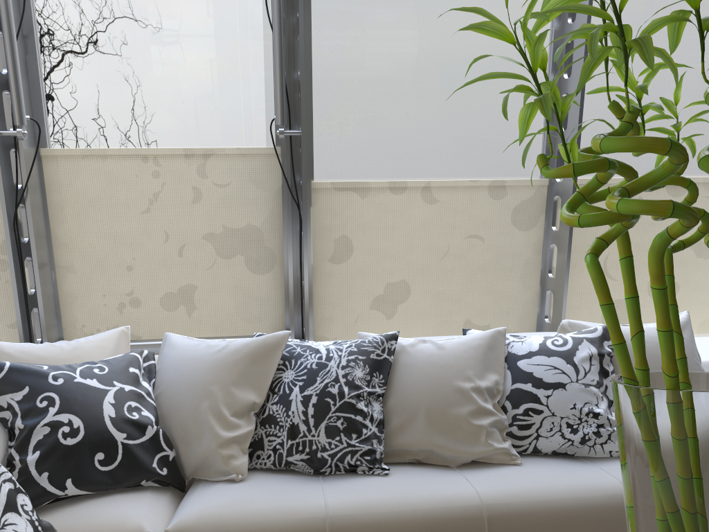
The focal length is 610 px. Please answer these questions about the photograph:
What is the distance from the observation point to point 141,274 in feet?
11.7

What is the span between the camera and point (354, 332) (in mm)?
3806

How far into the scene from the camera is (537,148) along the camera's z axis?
3.73m

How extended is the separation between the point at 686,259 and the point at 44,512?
3.81m

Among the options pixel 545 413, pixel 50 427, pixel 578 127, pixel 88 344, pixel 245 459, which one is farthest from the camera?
pixel 578 127

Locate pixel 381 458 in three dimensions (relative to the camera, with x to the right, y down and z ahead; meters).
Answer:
(0.09, 0.64, 2.04)

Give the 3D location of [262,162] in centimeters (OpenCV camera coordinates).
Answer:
(-52, -59, 349)

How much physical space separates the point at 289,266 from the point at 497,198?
1.31m

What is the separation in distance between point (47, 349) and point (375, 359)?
121 centimetres

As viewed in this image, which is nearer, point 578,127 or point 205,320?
point 578,127

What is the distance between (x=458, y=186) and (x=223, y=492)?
7.75ft

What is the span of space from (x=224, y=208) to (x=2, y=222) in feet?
3.98

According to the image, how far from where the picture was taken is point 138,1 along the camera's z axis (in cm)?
328

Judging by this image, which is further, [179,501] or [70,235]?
[70,235]

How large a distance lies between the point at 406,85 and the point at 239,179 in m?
1.10

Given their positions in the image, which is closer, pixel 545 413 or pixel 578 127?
pixel 545 413

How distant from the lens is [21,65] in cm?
319

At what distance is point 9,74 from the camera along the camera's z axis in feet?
9.93

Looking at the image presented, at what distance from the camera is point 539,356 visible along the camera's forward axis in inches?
90.2

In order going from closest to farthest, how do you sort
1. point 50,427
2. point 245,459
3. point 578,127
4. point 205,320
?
point 50,427 < point 245,459 < point 578,127 < point 205,320

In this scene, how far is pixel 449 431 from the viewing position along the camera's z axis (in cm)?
211

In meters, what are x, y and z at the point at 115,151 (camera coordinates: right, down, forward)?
(-1.31, -0.63, 3.37)

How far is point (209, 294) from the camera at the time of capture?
3638 millimetres
